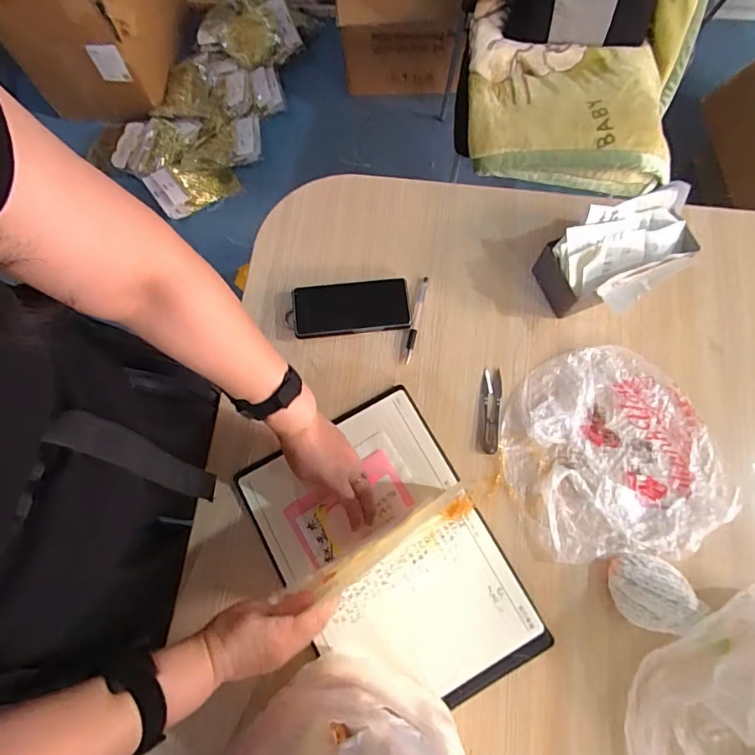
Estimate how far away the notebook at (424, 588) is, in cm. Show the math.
Edges: (337, 419), (493, 684)
True size parallel to the image plane: about 37.7 cm
Apparent size = sqrt((493 - 337)^2 + (684 - 419)^2) = 308 px
Focal length: about 480 px
Depth = focal length * true size / apparent size = 480 * 37.7 / 308 = 58.8 cm
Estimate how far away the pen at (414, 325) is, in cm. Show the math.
Edges: (425, 276), (405, 364)
True size parallel to the image plane: about 12.8 cm
Apparent size = sqrt((425 - 405)^2 + (364 - 276)^2) = 90 px
Depth = focal length * true size / apparent size = 480 * 12.8 / 90 = 68.3 cm
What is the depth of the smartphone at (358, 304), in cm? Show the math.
Edges: (292, 314), (409, 302)
True size parallel to the image plane: about 16.5 cm
Apparent size = sqrt((409 - 292)^2 + (314 - 302)^2) = 118 px
Depth = focal length * true size / apparent size = 480 * 16.5 / 118 = 67.1 cm
